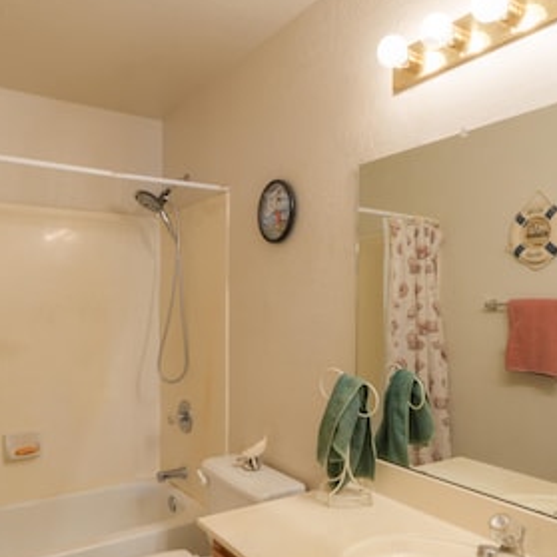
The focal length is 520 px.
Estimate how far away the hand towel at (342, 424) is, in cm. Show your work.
Opposite edges: (341, 372), (340, 486)
Actual size: about 33.3 cm
Apparent size = sqrt((341 - 340)^2 + (486 - 372)^2) = 114 px
Depth = focal length * actual size / apparent size = 520 * 33.3 / 114 = 151.9 cm
